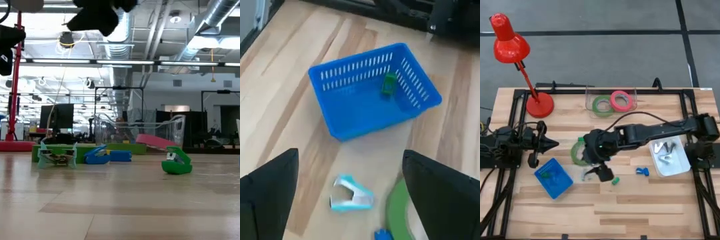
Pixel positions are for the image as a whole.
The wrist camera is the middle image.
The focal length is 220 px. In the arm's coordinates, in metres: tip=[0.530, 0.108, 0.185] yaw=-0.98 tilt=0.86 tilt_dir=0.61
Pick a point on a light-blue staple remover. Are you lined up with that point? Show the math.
Light-blue staple remover: at (352, 193)
Going straight down, the gripper lands at: (344, 205)
Offset right in the image ≈ 0.011 m
Offset up in the image ≈ 0.016 m
Image right, in the arm's axes = (cos(yaw), sin(yaw)) = (cos(-0.98), sin(-0.98)) = (0.557, -0.830)
Image up, in the arm's axes = (-sin(yaw), cos(yaw)) = (0.830, 0.557)
Move = offset right × image right + offset up × image up = 0.011 × (0.557, -0.830) + 0.016 × (0.830, 0.557) = (0.019, 0.000) m
Target = tip + move = (0.530, 0.108) + (0.019, 0.000) = (0.549, 0.108) m
Length of the move = √(0.019² + 0.000²) = 0.019 m
Lined up (within 0.02 m)? 0.019 < 0.02, so yes
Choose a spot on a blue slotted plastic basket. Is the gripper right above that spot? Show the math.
Blue slotted plastic basket: at (374, 90)
Going straight down, the gripper lands at: (344, 205)
Offset right in the image ≈ 0.053 m
Offset up in the image ≈ 0.178 m
Image right, in the arm's axes = (cos(yaw), sin(yaw)) = (cos(-0.98), sin(-0.98)) = (0.557, -0.830)
Image up, in the arm's axes = (-sin(yaw), cos(yaw)) = (0.830, 0.557)
Move = offset right × image right + offset up × image up = 0.053 × (0.557, -0.830) + 0.178 × (0.830, 0.557) = (0.177, 0.055) m
Target = tip + move = (0.530, 0.108) + (0.177, 0.055) = (0.707, 0.163) m
Length of the move = √(0.177² + 0.055²) = 0.185 m
Lined up (within 0.02 m)? 0.185 ≥ 0.02, so no
